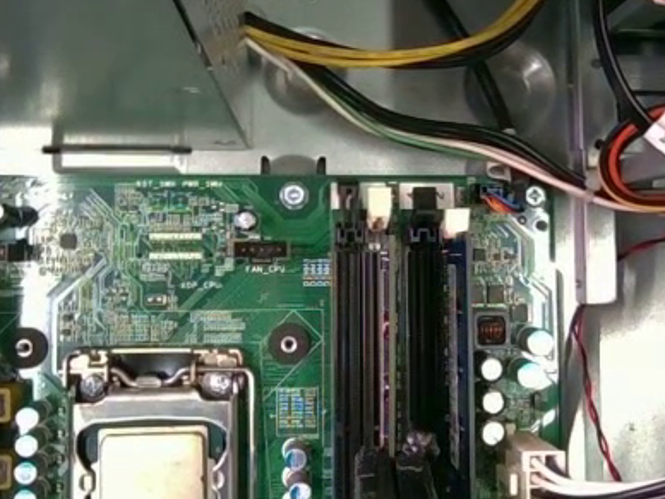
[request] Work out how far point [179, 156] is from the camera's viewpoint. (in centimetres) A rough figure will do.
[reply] 20 cm
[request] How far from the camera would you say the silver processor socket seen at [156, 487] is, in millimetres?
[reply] 193 mm
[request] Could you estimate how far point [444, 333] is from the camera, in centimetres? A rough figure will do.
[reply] 19 cm
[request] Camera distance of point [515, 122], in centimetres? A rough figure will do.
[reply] 21 cm
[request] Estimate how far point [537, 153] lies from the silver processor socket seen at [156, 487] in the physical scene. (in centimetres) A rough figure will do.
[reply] 14 cm
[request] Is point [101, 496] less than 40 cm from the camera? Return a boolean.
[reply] True
